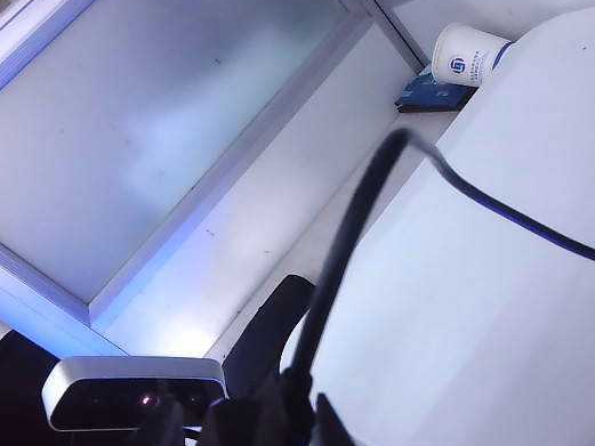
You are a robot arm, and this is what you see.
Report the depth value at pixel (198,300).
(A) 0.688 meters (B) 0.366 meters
A
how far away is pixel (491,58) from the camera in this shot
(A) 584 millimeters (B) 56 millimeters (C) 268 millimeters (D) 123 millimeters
A
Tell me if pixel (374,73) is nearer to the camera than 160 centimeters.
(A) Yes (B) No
A
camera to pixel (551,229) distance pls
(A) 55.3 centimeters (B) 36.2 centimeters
B
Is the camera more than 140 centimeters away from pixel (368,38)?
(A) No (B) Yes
A
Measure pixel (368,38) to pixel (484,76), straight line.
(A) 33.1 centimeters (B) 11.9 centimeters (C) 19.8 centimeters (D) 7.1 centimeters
C
